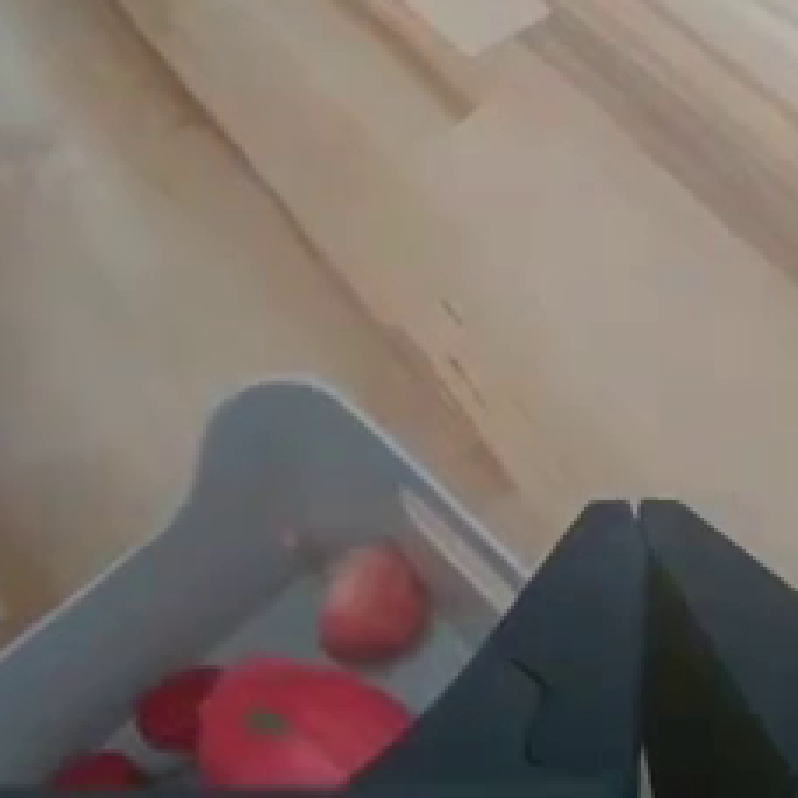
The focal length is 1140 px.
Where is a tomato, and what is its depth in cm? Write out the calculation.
Location: (379, 596)
Edge pixels: (374, 547), (374, 663)
Apparent size = 663 − 547 = 116 px
Actual size ≈ 3.0 cm
Distance = focal length × actual size ÷ apparent size = 1140 × 3.0 ÷ 116 = 29.5 cm
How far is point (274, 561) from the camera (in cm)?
29.7
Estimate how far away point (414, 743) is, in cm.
6.3
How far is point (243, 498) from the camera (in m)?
0.279
